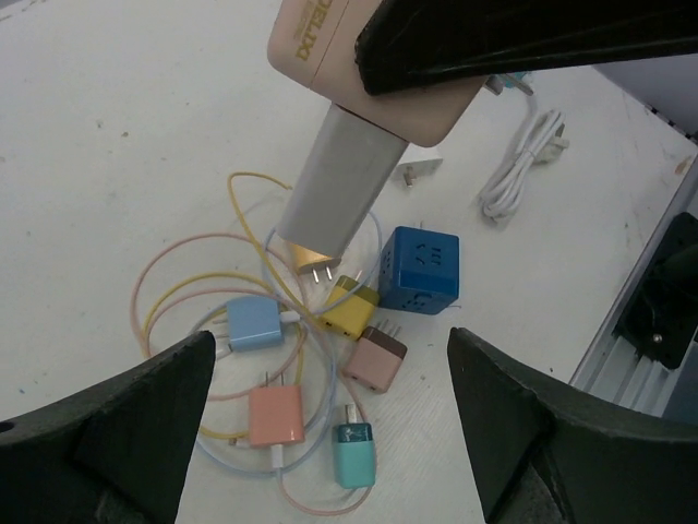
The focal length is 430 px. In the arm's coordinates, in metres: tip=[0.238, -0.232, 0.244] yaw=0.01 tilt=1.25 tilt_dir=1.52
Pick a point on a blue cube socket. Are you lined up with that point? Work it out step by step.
Blue cube socket: pixel (420, 270)
Going straight down, the gripper lands at: (301, 397)
Gap right in the image ≈ 0.095 m
Gap up in the image ≈ 0.102 m
Image right, in the arm's axes = (cos(yaw), sin(yaw)) = (cos(0.01), sin(0.01)) = (1.000, 0.010)
Image up, in the arm's axes = (-sin(yaw), cos(yaw)) = (-0.010, 1.000)
Move = gap right × image right + gap up × image up = 0.095 × (1.000, 0.010) + 0.102 × (-0.010, 1.000) = (0.094, 0.103) m
Target = tip + move = (0.238, -0.232) + (0.094, 0.103) = (0.332, -0.129) m
Length of the move = √(0.094² + 0.103²) = 0.139 m
Lined up (within 0.02 m)? 0.139 ≥ 0.02, so no
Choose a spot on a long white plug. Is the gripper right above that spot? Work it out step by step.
Long white plug: pixel (336, 180)
Going straight down, the gripper lands at: (301, 397)
Gap right in the image ≈ -0.003 m
Gap up in the image ≈ 0.046 m
Image right, in the arm's axes = (cos(yaw), sin(yaw)) = (cos(0.01), sin(0.01)) = (1.000, 0.010)
Image up, in the arm's axes = (-sin(yaw), cos(yaw)) = (-0.010, 1.000)
Move = gap right × image right + gap up × image up = -0.003 × (1.000, 0.010) + 0.046 × (-0.010, 1.000) = (-0.003, 0.046) m
Target = tip + move = (0.238, -0.232) + (-0.003, 0.046) = (0.235, -0.186) m
Length of the move = √((-0.003)² + 0.046²) = 0.046 m
Lined up (within 0.02 m)? 0.046 ≥ 0.02, so no
